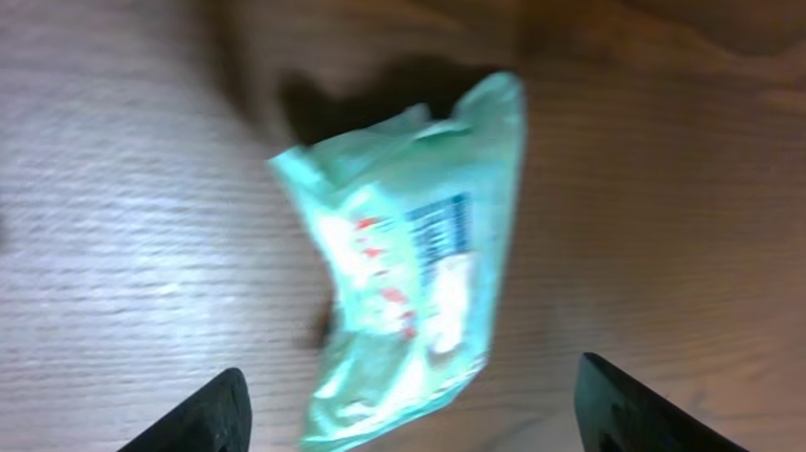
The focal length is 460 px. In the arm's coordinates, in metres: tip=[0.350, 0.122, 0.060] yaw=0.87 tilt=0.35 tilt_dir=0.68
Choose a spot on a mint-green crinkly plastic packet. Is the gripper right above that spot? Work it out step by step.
Mint-green crinkly plastic packet: at (405, 263)
Spot straight below the gripper: (346, 282)
Error right in the image ≈ 0.015 m
Error up in the image ≈ 0.006 m
Image right, in the arm's axes = (cos(yaw), sin(yaw)) = (cos(0.87), sin(0.87)) = (0.645, 0.764)
Image up, in the arm's axes = (-sin(yaw), cos(yaw)) = (-0.764, 0.645)
Move = error right × image right + error up × image up = 0.015 × (0.645, 0.764) + 0.006 × (-0.764, 0.645) = (0.005, 0.015) m
Target = tip + move = (0.350, 0.122) + (0.005, 0.015) = (0.355, 0.137) m
Length of the move = √(0.005² + 0.015²) = 0.016 m
Lined up (within 0.02 m)? 0.016 < 0.02, so yes
